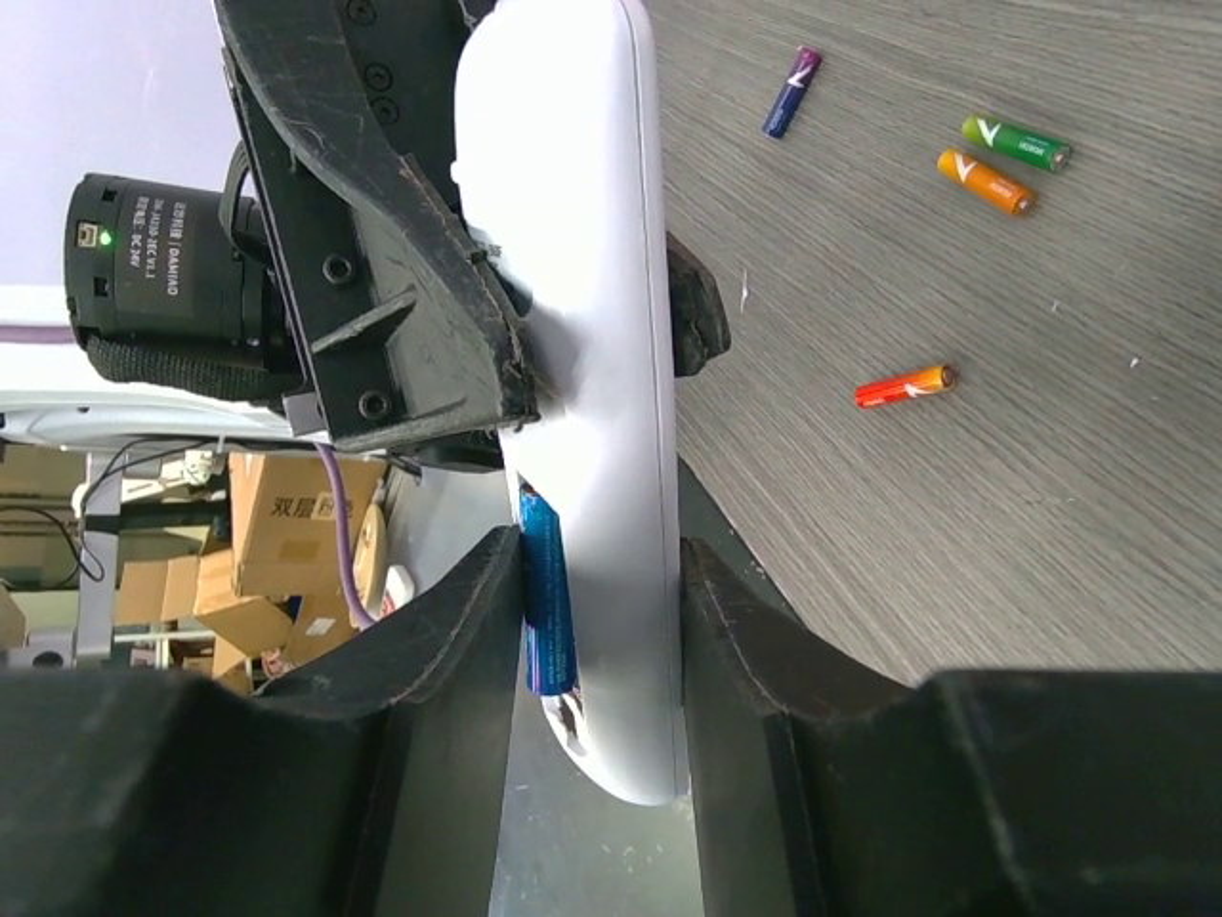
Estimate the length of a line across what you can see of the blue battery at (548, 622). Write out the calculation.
Real span ≈ 3.7 cm
Opposite edges: (542, 498), (553, 697)
Apparent span = √((553 − 542)² + (697 − 498)²) = 199 px
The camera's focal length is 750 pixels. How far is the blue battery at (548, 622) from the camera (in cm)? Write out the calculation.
Distance from the camera = focal length × real span / apparent span = 750 × 3.7 / 199 = 13.9 cm
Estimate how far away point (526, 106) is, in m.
0.098
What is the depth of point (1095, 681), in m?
0.035
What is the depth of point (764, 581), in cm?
37.8
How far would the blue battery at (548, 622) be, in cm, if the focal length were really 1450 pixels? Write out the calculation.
Distance from the camera = focal length × real span / apparent span = 1450 × 3.7 / 199 = 27.0 cm
